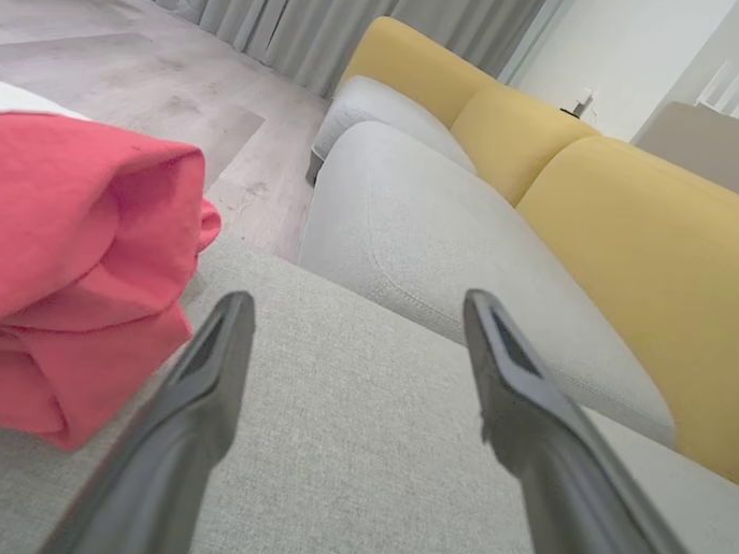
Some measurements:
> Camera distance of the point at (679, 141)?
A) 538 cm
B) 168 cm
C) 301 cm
B
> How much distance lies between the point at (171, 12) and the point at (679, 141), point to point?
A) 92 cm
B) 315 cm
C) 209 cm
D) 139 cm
B
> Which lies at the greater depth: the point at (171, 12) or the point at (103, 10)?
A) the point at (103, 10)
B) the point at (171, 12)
B
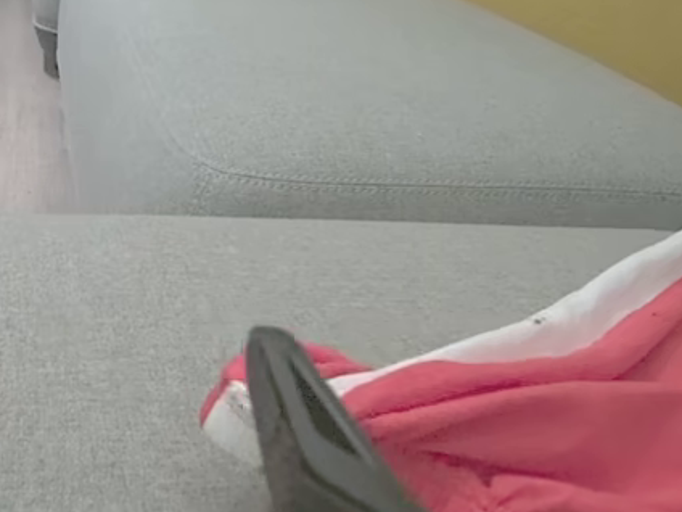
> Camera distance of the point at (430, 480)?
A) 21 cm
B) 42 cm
A
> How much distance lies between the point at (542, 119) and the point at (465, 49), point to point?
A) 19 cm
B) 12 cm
A
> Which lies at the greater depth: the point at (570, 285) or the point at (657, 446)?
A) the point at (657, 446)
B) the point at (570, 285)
B
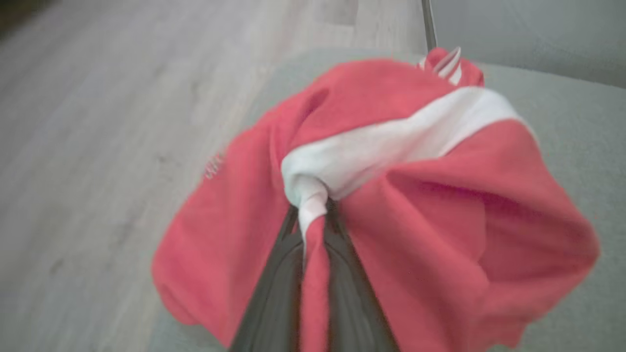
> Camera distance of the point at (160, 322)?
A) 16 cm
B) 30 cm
A
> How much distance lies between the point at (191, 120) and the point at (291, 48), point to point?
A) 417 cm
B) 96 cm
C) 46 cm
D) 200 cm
C
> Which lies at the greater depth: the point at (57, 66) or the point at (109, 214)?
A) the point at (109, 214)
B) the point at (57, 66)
B
